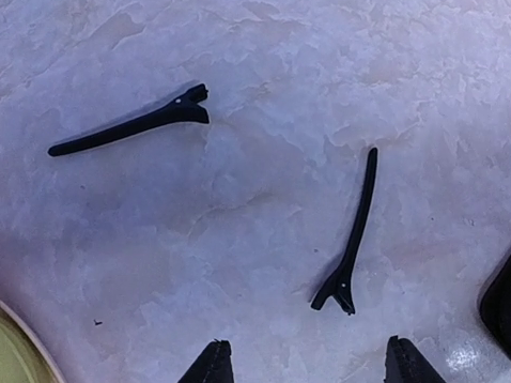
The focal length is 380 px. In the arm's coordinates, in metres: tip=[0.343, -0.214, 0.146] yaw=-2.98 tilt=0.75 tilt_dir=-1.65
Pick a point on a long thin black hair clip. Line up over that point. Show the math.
Long thin black hair clip: pixel (183, 108)
Spot straight below the gripper: (260, 309)
Error right in the image ≈ -0.052 m
Error up in the image ≈ 0.123 m
Image right, in the arm's axes = (cos(yaw), sin(yaw)) = (cos(-2.98), sin(-2.98)) = (-0.987, -0.161)
Image up, in the arm's axes = (-sin(yaw), cos(yaw)) = (0.161, -0.987)
Move = error right * image right + error up * image up = -0.052 * (-0.987, -0.161) + 0.123 * (0.161, -0.987) = (0.071, -0.113) m
New position = tip + move = (0.343, -0.214) + (0.071, -0.113) = (0.414, -0.327) m
Distance to move = sqrt(0.071^2 + (-0.113)^2) = 0.133 m
Already lined up (within 0.02 m)? 0.133 >= 0.02, so no
